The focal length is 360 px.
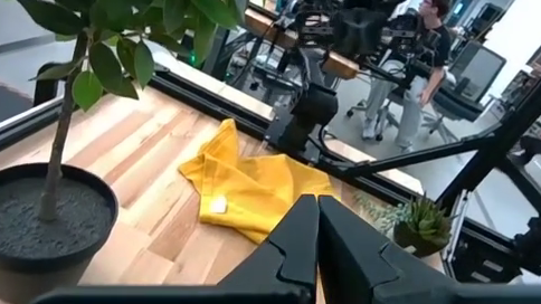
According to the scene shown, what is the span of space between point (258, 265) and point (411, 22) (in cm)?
58.3

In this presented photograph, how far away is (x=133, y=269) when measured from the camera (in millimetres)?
437

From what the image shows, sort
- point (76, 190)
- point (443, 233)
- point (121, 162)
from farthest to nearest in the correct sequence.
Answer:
point (443, 233) → point (121, 162) → point (76, 190)

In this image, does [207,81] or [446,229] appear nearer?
[446,229]

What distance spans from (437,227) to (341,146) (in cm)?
36.3

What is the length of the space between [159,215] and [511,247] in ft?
2.63

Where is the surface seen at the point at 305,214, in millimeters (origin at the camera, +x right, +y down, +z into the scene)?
(9, 15, 90)

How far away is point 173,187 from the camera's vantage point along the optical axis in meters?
0.57

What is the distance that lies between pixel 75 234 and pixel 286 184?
1.238 ft

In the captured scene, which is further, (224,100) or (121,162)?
(224,100)

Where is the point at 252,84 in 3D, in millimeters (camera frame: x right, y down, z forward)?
(-140, -527, 2836)

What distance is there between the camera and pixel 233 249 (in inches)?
20.49

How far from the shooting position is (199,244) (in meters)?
0.51

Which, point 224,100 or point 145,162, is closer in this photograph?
point 145,162

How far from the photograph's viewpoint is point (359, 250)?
0.229 feet

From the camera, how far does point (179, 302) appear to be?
35 mm

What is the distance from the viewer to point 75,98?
0.26m

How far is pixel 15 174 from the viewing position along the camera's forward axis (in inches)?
14.46

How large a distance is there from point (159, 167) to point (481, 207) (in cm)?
335.4

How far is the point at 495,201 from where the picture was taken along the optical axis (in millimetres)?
3386

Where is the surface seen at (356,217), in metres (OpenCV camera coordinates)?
(0.021, 0.016, 0.088)

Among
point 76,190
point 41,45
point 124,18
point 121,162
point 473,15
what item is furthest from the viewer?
point 473,15
